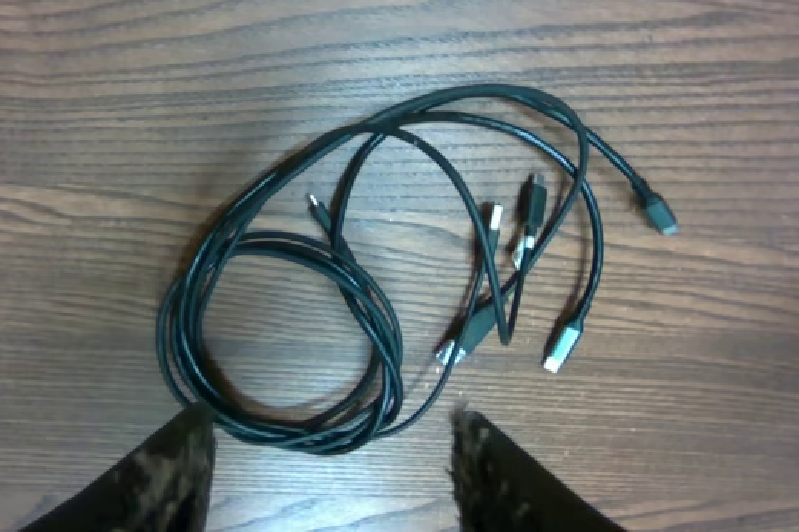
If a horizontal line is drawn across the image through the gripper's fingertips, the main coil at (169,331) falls above it.
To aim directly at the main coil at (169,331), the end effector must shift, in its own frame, down.
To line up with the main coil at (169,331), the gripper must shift left.
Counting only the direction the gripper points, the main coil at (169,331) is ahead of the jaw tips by 14 centimeters.
